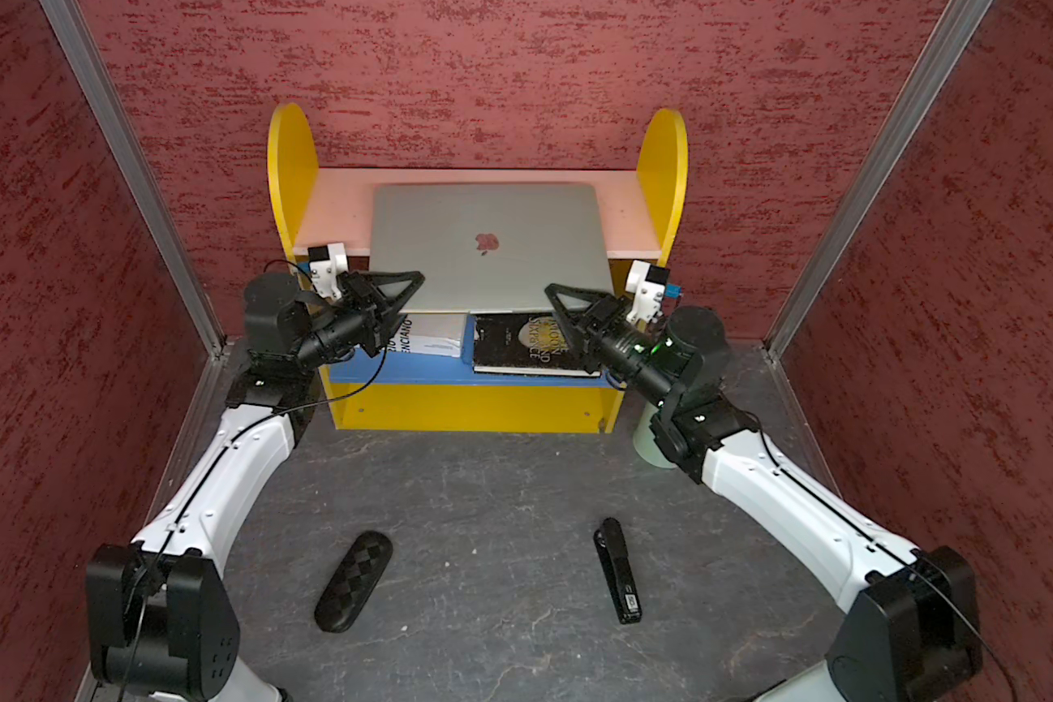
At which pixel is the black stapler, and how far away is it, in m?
(610, 536), 0.901 m
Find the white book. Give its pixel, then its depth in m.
(424, 344), 0.998 m
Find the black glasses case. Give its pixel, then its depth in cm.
(358, 575), 87.5 cm
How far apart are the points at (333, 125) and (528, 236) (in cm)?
37.9
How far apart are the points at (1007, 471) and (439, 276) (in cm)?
75.2
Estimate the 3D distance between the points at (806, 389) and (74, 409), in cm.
129.0
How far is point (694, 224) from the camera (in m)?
1.056
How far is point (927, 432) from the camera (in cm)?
86.7
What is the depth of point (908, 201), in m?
0.907
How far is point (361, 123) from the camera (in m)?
0.907
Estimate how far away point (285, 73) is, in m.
0.854
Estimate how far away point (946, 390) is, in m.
0.832
